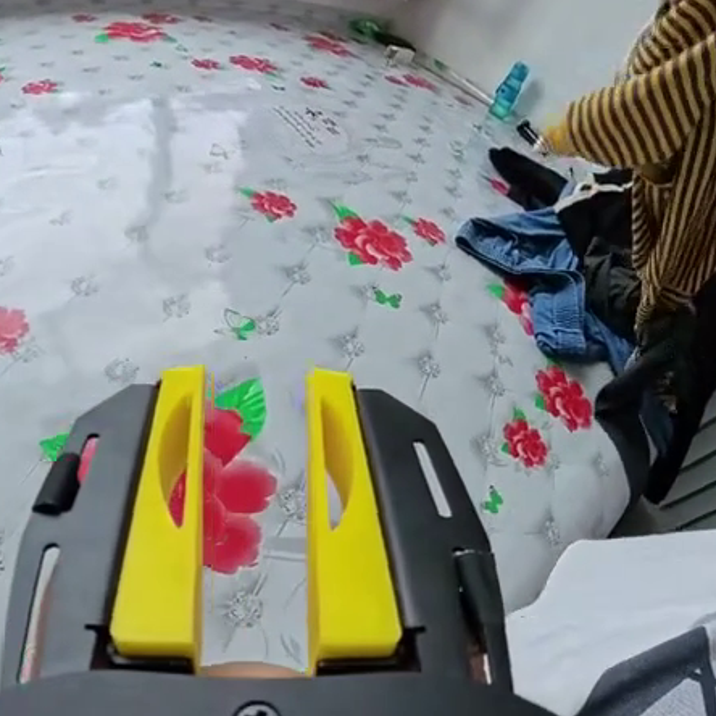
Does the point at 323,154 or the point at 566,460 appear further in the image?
the point at 323,154

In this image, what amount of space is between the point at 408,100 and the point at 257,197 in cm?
83.9

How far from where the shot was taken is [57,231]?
45.4cm

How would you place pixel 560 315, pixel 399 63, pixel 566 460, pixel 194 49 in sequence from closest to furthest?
pixel 566 460 < pixel 560 315 < pixel 194 49 < pixel 399 63

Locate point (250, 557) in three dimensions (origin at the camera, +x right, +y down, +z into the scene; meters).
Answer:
(-0.083, 0.163, 0.341)

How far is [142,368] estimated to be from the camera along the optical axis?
401mm

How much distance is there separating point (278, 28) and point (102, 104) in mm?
938

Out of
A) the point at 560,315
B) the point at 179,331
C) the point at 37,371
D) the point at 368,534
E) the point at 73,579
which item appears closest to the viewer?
the point at 73,579

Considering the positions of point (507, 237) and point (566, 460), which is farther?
point (507, 237)

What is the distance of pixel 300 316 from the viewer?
52.4 cm

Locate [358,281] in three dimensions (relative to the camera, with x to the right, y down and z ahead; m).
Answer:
(0.002, -0.103, 0.607)

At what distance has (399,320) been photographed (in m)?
0.59

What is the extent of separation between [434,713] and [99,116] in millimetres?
862

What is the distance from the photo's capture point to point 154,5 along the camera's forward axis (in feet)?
3.61

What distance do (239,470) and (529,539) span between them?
327 mm

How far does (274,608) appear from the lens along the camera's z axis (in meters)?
0.33

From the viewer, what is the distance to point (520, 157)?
1.07 m

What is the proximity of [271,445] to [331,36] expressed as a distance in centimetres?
165.2

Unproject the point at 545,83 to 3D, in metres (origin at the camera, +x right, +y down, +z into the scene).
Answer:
(0.710, -0.970, 1.413)

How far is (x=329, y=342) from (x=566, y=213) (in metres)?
0.66

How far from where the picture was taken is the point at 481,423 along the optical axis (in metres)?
0.54

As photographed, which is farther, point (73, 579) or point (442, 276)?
point (442, 276)

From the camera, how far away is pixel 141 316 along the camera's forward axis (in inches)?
17.14
